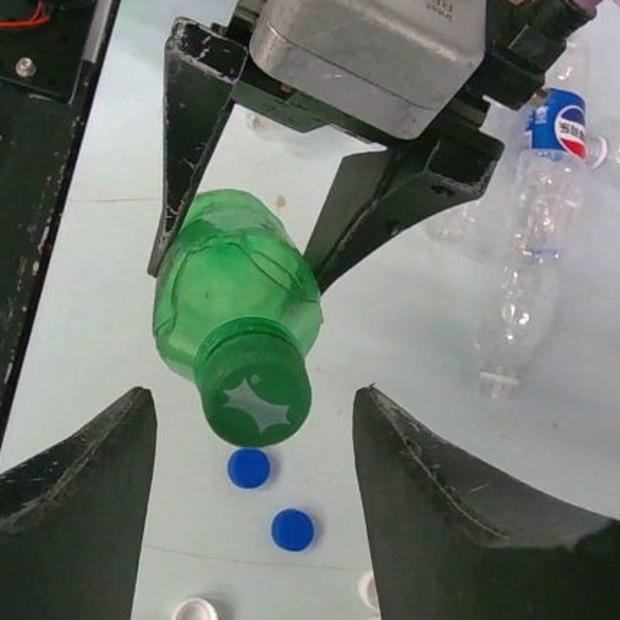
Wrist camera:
Horizontal move in the image needed to bring the white bottle cap at 196,619 to the blue cap at 293,529: right.
the on-screen vertical direction for getting the green bottle to the green cap at 255,390 is down
toward the white bottle cap at 196,619, the camera-relative depth direction for the green bottle: farther
Pushing the blue cap at 293,529 to the green cap at 255,390 moves it, in depth from the camera, closer
